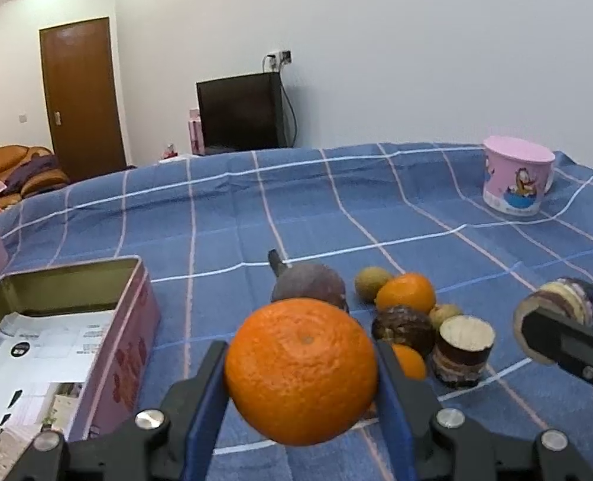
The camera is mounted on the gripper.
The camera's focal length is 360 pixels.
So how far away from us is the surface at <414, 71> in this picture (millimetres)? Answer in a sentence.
From where the picture was taken, the surface at <414, 71> is about 1166 millimeters away.
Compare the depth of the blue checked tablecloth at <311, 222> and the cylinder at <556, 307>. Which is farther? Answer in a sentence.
Between the cylinder at <556, 307> and the blue checked tablecloth at <311, 222>, the one that lies farther from the camera is the blue checked tablecloth.
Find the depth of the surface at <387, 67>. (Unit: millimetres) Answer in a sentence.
Relative to the camera, the surface at <387, 67> sits at a depth of 1251 millimeters.
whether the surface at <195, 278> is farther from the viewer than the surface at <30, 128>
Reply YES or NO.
NO
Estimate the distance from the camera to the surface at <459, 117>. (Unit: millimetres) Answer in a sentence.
Seen from the camera, the surface at <459, 117> lies at a depth of 1095 millimeters.
